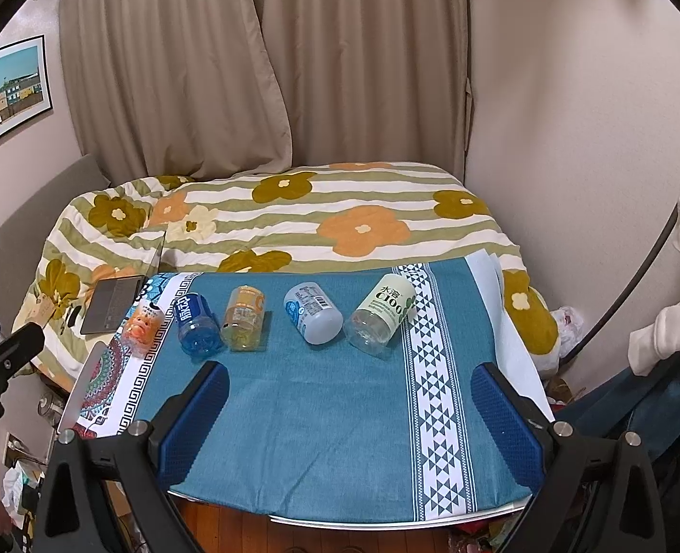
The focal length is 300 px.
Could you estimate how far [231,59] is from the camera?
102.7 cm

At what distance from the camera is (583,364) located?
63.4 centimetres

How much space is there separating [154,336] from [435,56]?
5.212 ft

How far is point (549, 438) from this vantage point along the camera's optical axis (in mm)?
58

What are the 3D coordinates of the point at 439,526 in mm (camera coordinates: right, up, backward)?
(109, -278, -223)

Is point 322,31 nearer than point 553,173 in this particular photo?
No

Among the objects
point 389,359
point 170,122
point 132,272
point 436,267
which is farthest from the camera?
point 170,122

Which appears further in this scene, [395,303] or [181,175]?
[181,175]

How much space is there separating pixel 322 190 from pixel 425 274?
753mm

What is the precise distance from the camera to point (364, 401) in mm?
346

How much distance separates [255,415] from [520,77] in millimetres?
1293

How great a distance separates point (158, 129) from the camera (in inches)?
48.83

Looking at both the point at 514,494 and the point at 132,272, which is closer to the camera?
the point at 514,494

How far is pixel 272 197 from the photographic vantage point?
3.767 feet

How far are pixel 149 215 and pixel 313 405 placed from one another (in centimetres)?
134.3

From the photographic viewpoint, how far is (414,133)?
1.407 m

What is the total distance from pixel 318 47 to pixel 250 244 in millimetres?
997

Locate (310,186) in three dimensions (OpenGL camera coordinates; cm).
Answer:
(-12.1, 37.3, -117.1)

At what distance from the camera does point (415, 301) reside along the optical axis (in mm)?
466

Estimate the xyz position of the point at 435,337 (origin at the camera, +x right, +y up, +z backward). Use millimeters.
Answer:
(140, -90, -409)

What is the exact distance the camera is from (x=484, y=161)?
118.2 cm

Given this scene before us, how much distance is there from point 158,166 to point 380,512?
1826mm

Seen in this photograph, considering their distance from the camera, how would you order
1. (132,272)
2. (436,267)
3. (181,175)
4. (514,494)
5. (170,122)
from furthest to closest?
(181,175)
(170,122)
(132,272)
(436,267)
(514,494)
